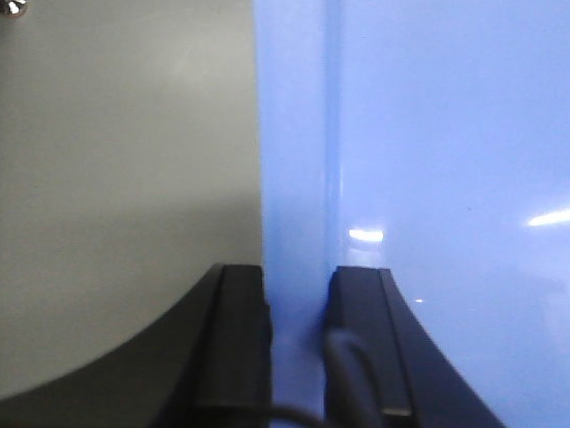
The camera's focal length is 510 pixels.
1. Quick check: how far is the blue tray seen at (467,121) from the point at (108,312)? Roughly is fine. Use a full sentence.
The 3D distance between the blue tray seen at (467,121) and the point at (108,312) comes to 0.91 m.
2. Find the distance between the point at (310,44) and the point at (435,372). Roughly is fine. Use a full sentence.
From the point at (310,44) to the point at (435,372) it is 0.08 m.
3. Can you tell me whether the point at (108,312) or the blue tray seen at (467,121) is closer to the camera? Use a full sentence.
Comparing the point at (108,312) with the blue tray seen at (467,121), the nearer to the camera is the blue tray seen at (467,121).
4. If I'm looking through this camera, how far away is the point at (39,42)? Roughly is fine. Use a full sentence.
The camera is separated from the point at (39,42) by 1.23 m.
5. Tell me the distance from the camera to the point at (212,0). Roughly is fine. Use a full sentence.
In camera coordinates, the point at (212,0) has a depth of 1.31 m.
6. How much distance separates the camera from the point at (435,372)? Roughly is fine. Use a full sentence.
Seen from the camera, the point at (435,372) lies at a depth of 0.08 m.
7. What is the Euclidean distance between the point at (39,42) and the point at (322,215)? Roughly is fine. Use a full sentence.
As the crow flies, the point at (39,42) to the point at (322,215) is 1.33 m.
